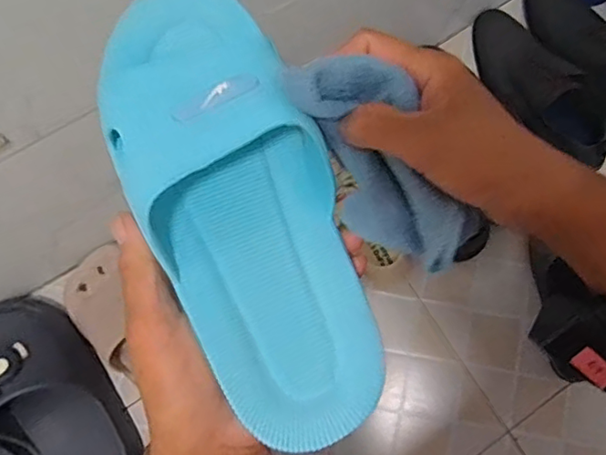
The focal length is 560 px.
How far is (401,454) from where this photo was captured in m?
0.738

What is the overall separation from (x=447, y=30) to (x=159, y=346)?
2.323 feet

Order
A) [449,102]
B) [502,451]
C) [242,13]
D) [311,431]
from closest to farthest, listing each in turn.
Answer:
[449,102]
[311,431]
[242,13]
[502,451]

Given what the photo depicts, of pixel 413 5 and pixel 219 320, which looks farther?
pixel 413 5

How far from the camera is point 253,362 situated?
27.7 cm

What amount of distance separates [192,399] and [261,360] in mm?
32

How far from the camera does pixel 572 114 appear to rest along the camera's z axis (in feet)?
2.222

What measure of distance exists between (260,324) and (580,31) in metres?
0.721

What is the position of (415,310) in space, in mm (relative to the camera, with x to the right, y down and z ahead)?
(155, 113, 759)

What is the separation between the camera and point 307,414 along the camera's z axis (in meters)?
0.272

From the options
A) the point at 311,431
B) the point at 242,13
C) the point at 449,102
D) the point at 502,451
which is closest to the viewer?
the point at 449,102

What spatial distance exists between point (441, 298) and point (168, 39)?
1.835ft

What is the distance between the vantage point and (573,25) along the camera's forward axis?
76.1 centimetres

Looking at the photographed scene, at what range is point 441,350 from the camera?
749 mm

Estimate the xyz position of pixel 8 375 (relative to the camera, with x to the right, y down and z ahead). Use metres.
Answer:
(-0.325, 0.165, 0.745)

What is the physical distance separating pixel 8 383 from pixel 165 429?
1.803ft

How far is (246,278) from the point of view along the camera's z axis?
0.956 feet

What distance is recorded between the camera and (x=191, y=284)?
285 millimetres

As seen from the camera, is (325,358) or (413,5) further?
(413,5)

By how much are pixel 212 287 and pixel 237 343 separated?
3.0cm

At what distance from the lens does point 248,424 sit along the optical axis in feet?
0.872

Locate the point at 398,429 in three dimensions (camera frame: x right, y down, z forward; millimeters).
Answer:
(130, 265, 750)
